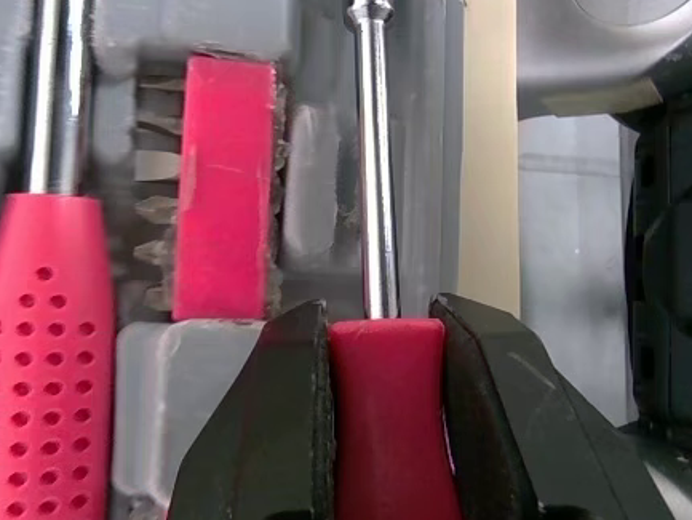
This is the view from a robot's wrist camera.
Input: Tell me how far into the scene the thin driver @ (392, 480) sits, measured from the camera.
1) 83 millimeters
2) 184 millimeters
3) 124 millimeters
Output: 1
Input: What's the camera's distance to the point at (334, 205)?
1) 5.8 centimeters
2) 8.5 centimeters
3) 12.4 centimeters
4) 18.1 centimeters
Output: 3
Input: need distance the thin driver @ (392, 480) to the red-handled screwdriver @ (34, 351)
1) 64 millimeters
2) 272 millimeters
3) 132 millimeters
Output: 1
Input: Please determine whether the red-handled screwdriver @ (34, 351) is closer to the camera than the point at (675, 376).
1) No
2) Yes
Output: 2
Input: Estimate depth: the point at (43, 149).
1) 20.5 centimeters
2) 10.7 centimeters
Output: 2
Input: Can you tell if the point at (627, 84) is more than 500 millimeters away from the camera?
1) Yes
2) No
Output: 2
